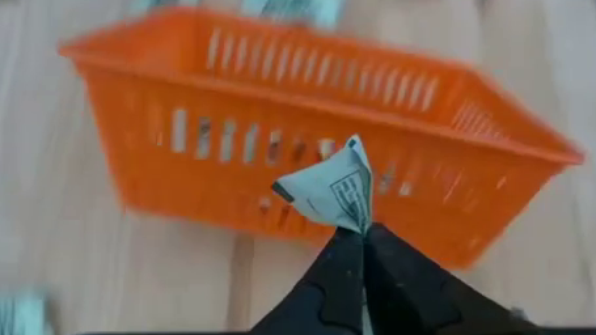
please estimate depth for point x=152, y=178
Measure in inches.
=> 6.2 inches
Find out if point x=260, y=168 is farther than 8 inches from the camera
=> No
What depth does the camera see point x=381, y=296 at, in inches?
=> 3.2 inches
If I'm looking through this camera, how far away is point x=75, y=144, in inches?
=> 8.4 inches
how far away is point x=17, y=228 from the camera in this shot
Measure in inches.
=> 7.8 inches
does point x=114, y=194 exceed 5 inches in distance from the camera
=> Yes
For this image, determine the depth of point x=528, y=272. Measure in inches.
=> 8.4 inches
